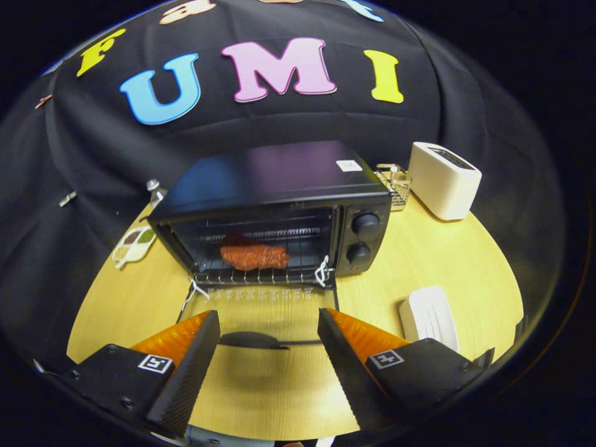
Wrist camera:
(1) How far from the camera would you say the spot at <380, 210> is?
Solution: Roughly 9.3 inches.
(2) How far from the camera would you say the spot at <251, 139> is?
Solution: Roughly 25.9 inches.
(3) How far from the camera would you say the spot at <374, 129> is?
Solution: Roughly 26.9 inches.
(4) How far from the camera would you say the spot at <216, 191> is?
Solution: Roughly 10.2 inches.
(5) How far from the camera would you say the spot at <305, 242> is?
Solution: Roughly 14.8 inches.
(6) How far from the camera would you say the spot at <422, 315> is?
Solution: Roughly 8.8 inches.
